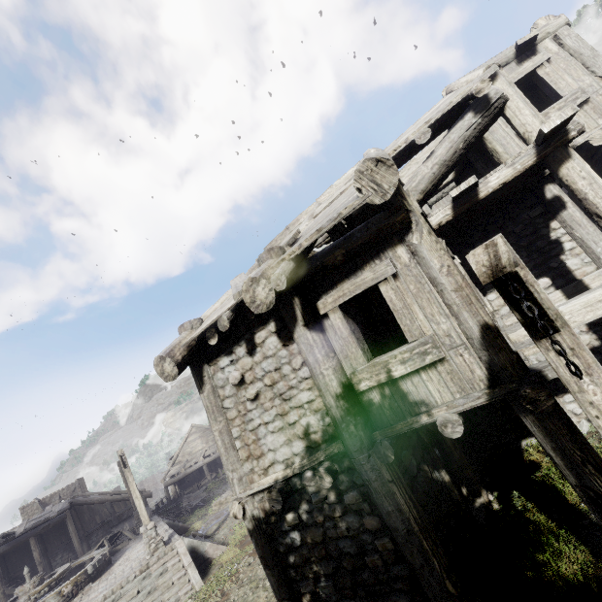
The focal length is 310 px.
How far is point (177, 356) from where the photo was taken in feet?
18.6

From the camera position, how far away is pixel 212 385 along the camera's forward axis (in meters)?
6.07

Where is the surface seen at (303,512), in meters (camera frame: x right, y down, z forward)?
(0.03, 3.47, 5.06)

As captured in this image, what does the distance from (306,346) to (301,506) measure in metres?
2.67

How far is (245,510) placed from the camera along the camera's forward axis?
5449mm

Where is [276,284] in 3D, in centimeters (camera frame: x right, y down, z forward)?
(-34, -21, 424)

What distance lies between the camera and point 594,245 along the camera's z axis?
6.84m

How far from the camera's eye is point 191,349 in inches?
237

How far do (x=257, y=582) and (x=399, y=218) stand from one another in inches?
489

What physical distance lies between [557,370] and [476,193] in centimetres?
448

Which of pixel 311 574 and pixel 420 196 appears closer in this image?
pixel 311 574

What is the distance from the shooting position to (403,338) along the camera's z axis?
349 inches

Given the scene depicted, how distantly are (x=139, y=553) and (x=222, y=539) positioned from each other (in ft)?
13.2

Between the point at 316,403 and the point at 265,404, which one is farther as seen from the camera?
the point at 265,404

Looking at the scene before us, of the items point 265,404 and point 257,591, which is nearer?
point 265,404

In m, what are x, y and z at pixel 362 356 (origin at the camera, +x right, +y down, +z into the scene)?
(0.93, 0.85, 4.71)

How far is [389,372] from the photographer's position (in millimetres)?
4425

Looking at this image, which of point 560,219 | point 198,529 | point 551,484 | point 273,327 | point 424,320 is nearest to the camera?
point 424,320

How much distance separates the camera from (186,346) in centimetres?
595

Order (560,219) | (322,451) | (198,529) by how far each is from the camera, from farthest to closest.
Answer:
(198,529)
(560,219)
(322,451)

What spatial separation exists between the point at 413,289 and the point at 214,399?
4.20 meters

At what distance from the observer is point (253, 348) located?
18.5ft

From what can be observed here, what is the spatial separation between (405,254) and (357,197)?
3.45ft
